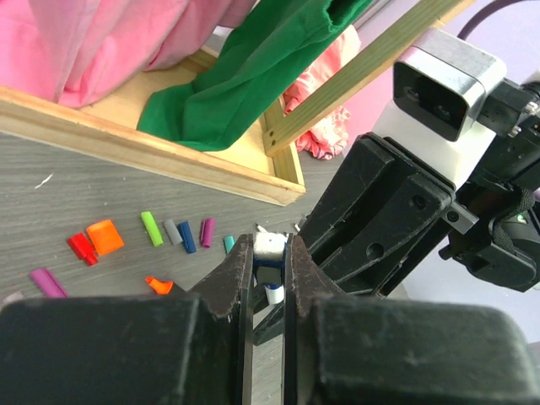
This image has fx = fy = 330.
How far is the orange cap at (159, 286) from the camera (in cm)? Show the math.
Physical size: about 2.6 cm
Edge pixels: (147, 284), (171, 289)
Size in pixels = sqrt((171 - 147)^2 + (289 - 284)^2) = 25 px
Distance from the camera = focal length * physical size / size in pixels = 330 * 2.6 / 25 = 34.3 cm
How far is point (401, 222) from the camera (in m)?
0.162
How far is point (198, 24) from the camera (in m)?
0.458
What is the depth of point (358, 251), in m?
0.171
